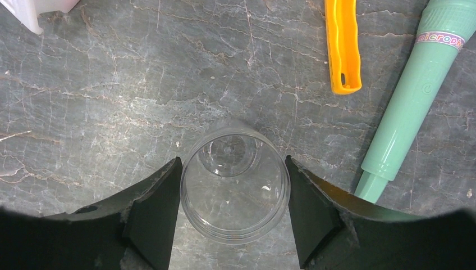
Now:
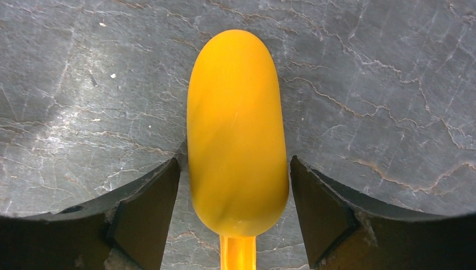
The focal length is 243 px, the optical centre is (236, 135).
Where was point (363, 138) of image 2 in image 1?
out of view
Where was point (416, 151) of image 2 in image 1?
out of view
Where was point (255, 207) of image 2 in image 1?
out of view
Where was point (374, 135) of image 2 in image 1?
out of view
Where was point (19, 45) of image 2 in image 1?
out of view
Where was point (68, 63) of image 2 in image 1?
out of view
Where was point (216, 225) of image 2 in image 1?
out of view
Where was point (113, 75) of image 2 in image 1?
out of view
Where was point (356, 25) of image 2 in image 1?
out of view
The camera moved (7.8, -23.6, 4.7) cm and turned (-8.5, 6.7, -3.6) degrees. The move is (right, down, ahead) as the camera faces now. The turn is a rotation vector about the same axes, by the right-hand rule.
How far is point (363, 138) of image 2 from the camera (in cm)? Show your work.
Match in image 1: out of view, so can't triangulate
Estimated depth ≈ 17.2 cm
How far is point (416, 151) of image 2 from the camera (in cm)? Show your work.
Match in image 1: out of view, so can't triangulate
Estimated depth ≈ 18.4 cm
